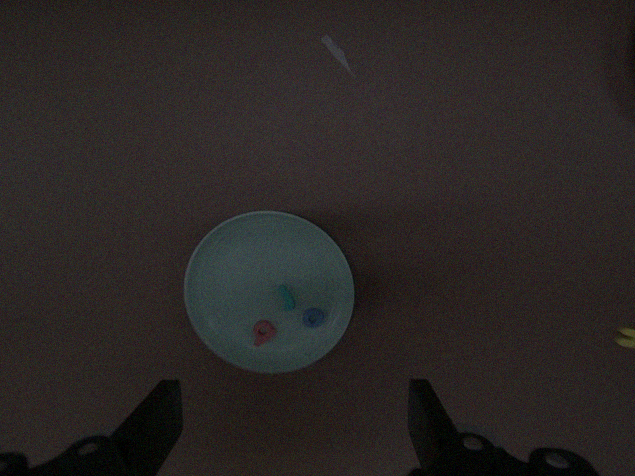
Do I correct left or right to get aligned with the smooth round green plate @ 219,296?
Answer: Left.
